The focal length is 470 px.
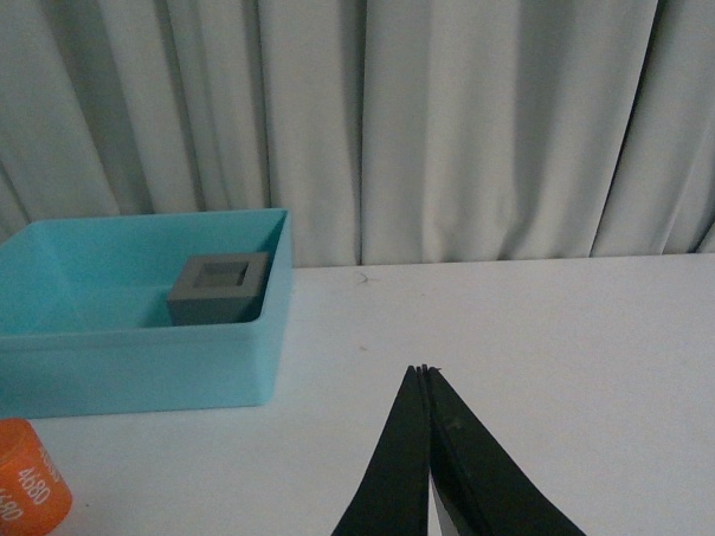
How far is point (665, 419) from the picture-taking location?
421 mm

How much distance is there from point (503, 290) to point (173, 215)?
1.409 ft

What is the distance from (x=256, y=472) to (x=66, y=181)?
0.435 m

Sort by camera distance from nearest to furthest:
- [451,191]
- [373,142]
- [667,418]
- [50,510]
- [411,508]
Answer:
[411,508]
[50,510]
[667,418]
[373,142]
[451,191]

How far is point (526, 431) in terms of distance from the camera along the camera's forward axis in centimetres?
41.6

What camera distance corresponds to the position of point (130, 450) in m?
0.413

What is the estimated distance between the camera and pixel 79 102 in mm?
543

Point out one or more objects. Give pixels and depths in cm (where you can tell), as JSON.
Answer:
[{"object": "box", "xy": [127, 360]}, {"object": "orange cylinder", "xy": [21, 478], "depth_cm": 31.9}]

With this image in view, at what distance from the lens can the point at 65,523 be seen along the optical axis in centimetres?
35.5

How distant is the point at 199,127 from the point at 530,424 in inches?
18.64

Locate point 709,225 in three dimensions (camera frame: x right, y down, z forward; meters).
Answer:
(0.495, -0.060, 0.649)

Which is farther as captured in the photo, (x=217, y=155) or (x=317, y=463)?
(x=217, y=155)

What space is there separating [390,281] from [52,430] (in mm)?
404

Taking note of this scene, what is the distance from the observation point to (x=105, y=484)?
38.3 centimetres

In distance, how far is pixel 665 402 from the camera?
0.439 metres

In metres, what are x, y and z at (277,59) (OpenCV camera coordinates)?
(-0.085, -0.223, 0.505)

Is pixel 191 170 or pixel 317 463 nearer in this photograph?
pixel 317 463

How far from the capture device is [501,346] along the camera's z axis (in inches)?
20.29
